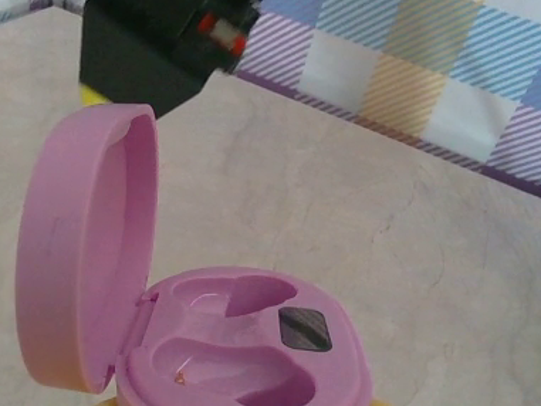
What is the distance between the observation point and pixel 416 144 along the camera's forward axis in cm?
74.8

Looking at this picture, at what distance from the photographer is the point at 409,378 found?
400 mm

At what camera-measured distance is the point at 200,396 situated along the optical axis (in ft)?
0.239

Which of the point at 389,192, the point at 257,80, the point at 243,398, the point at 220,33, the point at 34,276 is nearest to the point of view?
the point at 34,276

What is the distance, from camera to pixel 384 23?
0.691 meters

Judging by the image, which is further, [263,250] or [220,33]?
[263,250]

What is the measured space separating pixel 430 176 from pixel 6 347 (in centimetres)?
47.8

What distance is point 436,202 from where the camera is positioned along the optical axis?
0.601 meters

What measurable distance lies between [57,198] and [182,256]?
0.386m

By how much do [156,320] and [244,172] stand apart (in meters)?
0.471

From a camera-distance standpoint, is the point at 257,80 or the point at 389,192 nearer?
the point at 389,192

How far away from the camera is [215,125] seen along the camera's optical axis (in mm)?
620

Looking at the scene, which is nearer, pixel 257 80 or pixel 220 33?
pixel 220 33

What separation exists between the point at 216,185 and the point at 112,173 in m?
0.431

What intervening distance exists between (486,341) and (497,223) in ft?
0.597

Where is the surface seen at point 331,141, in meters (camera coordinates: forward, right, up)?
(0.655, 0.070, 0.071)

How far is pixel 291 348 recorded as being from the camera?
0.088 m

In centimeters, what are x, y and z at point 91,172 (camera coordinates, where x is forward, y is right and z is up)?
(6.6, -2.1, 0.4)

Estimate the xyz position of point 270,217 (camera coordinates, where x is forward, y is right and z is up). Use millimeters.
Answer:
(512, 0, -14)

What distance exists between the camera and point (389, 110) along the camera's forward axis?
2.424 ft

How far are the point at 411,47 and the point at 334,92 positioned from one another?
113 mm

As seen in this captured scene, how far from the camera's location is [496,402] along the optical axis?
403 mm

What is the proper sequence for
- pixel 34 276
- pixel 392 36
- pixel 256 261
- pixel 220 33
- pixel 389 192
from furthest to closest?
pixel 392 36 > pixel 389 192 > pixel 256 261 > pixel 220 33 > pixel 34 276
